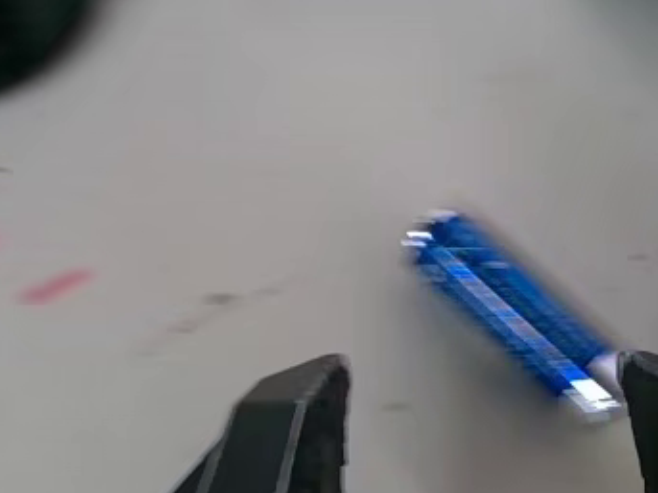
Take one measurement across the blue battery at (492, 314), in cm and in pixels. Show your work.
True size ≈ 4.6 cm
Edge pixels: (407, 238), (609, 417)
Size in the image = √((609 - 407)² + (417 - 238)²) = 270 px
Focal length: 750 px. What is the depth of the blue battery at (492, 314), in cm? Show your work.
Depth = focal length · true size / size in the image = 750 · 4.6 / 270 = 12.8 cm
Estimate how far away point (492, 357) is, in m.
0.13
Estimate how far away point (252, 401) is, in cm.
7.3
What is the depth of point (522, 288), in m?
0.13
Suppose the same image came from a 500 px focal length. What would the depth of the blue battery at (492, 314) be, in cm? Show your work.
Depth = focal length · true size / size in the image = 500 · 4.6 / 270 = 8.5 cm
